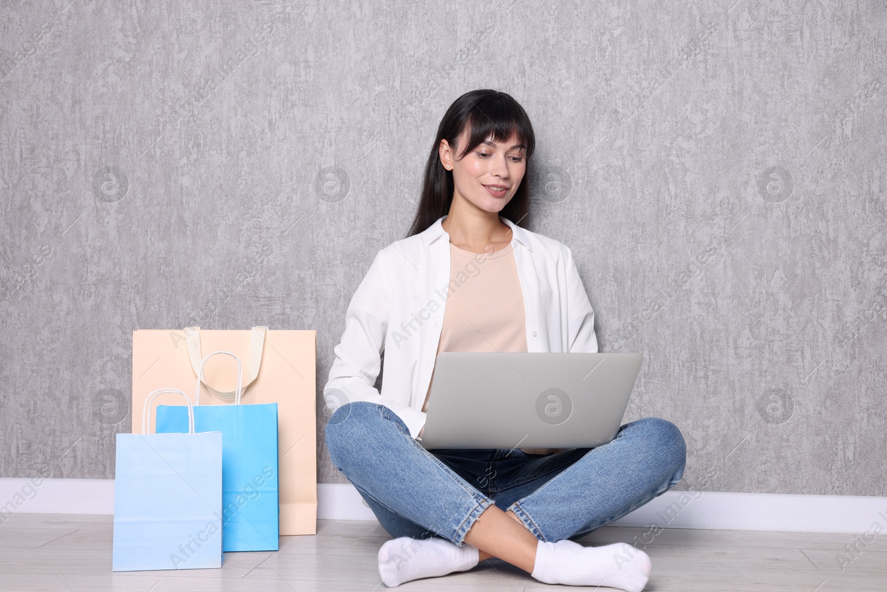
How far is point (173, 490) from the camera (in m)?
1.56
